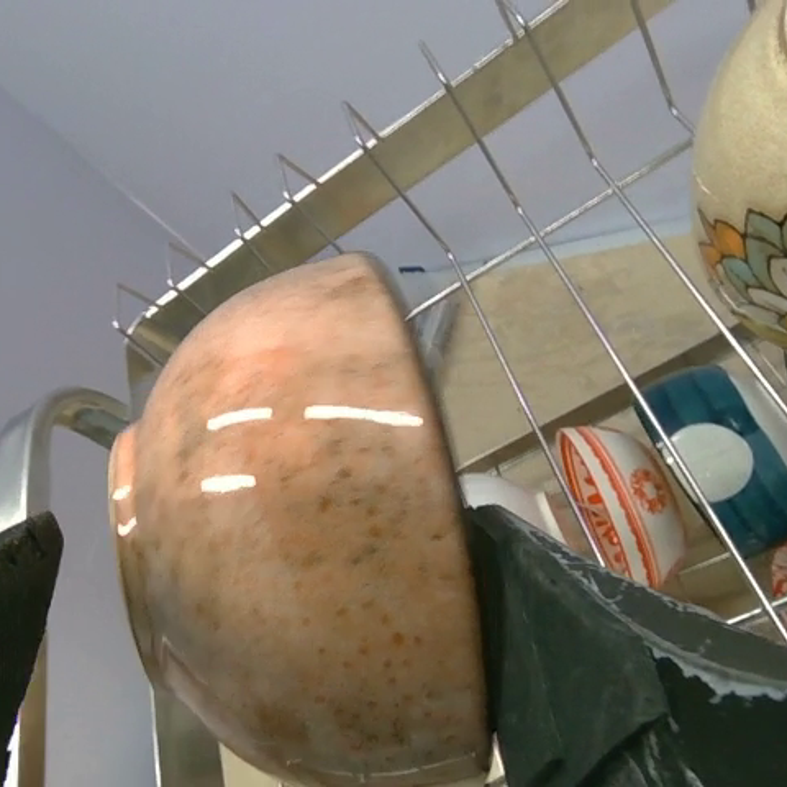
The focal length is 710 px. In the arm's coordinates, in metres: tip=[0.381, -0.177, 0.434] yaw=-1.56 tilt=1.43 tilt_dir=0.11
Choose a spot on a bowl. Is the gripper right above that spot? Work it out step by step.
Bowl: pixel (297, 573)
Spot straight below the gripper: (273, 519)
Gap right in the image ≈ 0.019 m
Gap up in the image ≈ -0.020 m
Image right, in the arm's axes = (cos(yaw), sin(yaw)) = (cos(-1.56), sin(-1.56)) = (0.011, -1.000)
Image up, in the arm's axes = (-sin(yaw), cos(yaw)) = (1.000, 0.011)
Move = gap right · image right + gap up · image up = 0.019 · (0.011, -1.000) + (-0.020) · (1.000, 0.011) = (-0.020, -0.019) m
Target = tip + move = (0.381, -0.177) + (-0.020, -0.019) = (0.361, -0.196) m
Length of the move = √((-0.020)² + (-0.019)²) = 0.028 m
Lined up (within 0.02 m)? 0.028 ≥ 0.02, so no
